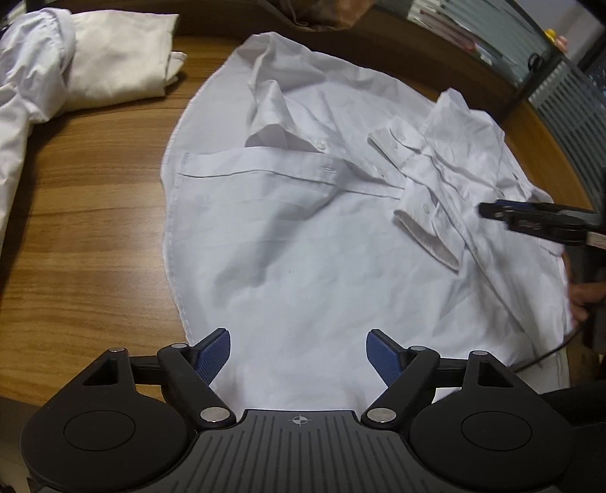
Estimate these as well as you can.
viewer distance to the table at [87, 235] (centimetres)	19.1
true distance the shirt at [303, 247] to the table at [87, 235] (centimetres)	19.5
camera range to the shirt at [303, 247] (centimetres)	25.0
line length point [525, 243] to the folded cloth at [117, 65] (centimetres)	67.3
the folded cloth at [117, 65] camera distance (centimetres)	22.8
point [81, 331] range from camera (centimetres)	16.1
